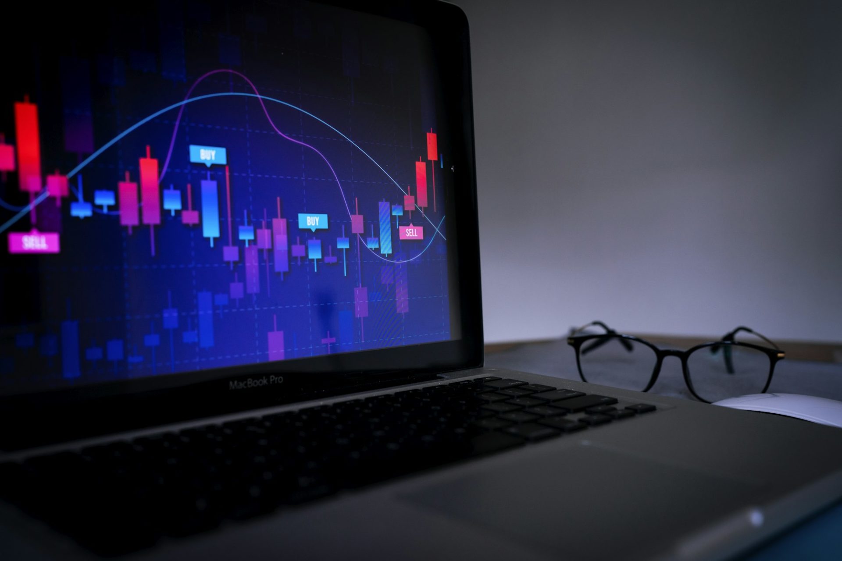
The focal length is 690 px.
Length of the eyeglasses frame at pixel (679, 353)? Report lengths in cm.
14.3 cm
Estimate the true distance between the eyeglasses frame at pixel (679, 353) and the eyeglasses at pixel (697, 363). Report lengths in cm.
8.5 cm
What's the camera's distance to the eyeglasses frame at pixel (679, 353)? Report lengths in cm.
45.2 cm
